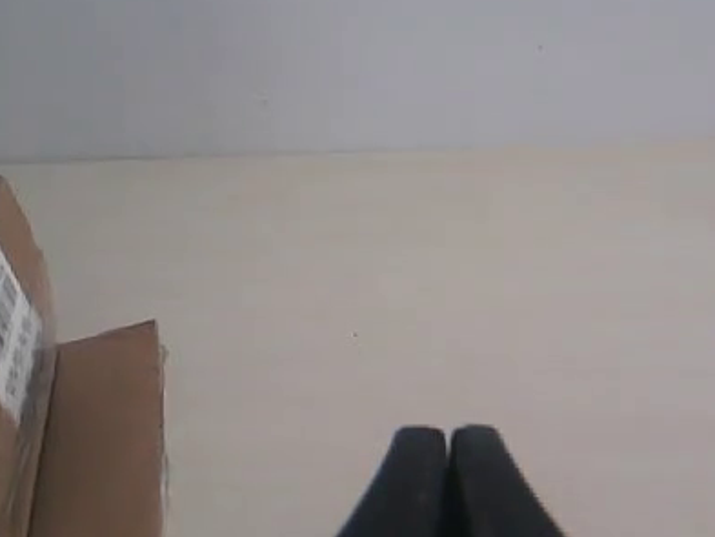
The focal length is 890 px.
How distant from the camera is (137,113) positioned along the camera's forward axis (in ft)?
2.28

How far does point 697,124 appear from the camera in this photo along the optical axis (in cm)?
67.7

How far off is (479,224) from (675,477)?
24.6 cm

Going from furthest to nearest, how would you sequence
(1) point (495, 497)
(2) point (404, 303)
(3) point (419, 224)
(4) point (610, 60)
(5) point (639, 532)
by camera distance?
(4) point (610, 60)
(3) point (419, 224)
(2) point (404, 303)
(5) point (639, 532)
(1) point (495, 497)

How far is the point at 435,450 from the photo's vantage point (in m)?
0.11

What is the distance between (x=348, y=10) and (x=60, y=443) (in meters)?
0.36

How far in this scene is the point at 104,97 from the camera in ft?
2.26

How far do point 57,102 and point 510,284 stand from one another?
0.38m

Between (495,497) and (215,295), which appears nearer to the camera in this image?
(495,497)

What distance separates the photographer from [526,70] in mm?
659

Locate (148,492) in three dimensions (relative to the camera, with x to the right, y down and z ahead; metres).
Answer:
(-0.087, 0.094, 0.392)

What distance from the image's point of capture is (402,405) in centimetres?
43.3

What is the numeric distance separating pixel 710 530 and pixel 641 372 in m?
0.10

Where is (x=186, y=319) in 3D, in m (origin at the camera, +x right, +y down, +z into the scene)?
(-0.094, 0.028, 0.511)

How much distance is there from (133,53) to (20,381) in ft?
1.16

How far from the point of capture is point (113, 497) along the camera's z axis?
0.39 meters

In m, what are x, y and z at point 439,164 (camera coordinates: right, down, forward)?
(0.062, -0.078, 0.671)

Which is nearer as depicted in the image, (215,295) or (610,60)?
(215,295)

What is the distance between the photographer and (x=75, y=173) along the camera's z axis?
698mm

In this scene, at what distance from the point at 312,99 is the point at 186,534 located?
388 millimetres

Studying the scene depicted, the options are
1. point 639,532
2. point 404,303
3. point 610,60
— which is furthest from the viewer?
point 610,60

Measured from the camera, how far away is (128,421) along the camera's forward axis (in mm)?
433

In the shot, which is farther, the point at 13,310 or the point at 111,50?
the point at 111,50
